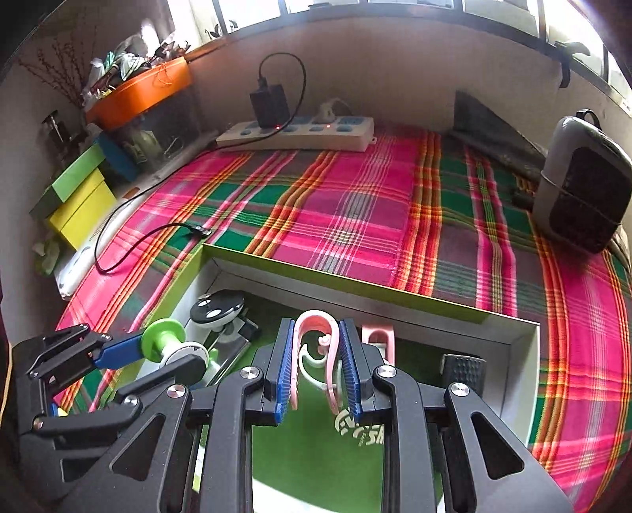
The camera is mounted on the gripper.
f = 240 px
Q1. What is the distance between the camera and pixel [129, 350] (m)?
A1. Around 0.11 metres.

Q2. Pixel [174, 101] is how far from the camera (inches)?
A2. Its depth is about 14 inches.

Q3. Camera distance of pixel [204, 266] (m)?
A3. Approximately 0.18 metres.

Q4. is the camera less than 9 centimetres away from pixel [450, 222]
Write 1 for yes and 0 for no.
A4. 0

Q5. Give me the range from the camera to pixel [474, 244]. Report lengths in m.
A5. I'd say 0.18 metres.

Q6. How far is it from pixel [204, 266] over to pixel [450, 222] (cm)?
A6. I'd say 22 centimetres.

